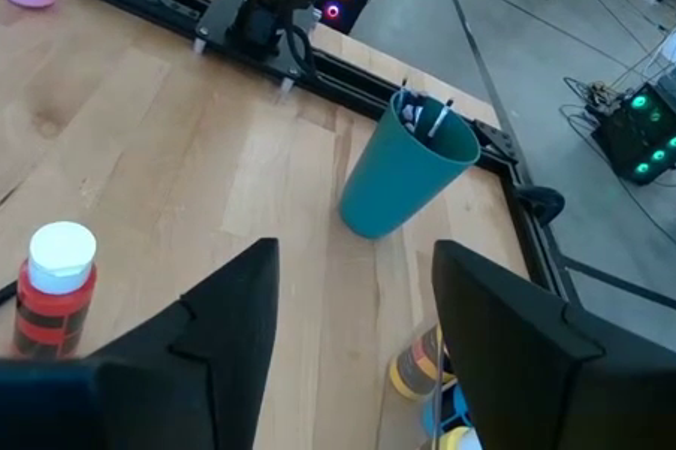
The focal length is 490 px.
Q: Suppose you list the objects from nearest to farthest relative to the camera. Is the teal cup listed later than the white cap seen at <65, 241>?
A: yes
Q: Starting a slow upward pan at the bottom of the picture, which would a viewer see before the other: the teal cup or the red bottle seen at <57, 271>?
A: the red bottle
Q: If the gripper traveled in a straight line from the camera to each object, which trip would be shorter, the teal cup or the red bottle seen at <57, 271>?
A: the red bottle
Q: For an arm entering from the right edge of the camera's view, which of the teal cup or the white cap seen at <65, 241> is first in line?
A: the teal cup
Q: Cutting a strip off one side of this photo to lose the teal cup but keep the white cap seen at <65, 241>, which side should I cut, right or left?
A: right
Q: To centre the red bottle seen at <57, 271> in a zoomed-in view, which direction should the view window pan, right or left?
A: left
